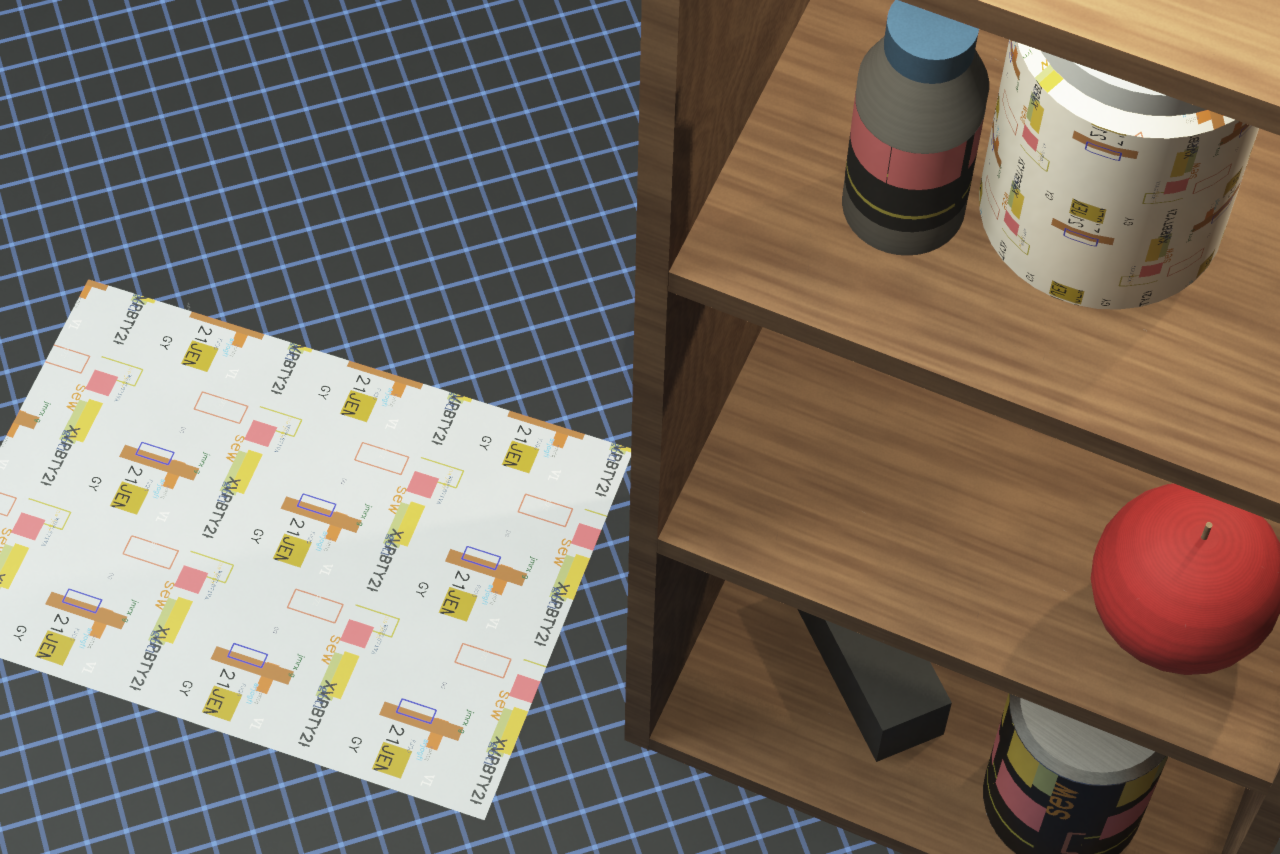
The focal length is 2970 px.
Of point (958, 476) and the bottle located at (914, 132), the shallower in depth is the bottle located at (914, 132).
The distance between the camera and point (649, 304) comes out to 1.1 m.
From where the picture was taken, point (725, 543) is about 1.2 m away.
The distance from the camera to point (162, 427) is 1.5 m.
From where the picture was taken, point (640, 435) is about 1.1 m away.
Point (870, 394) has a depth from the camera of 1.3 m.
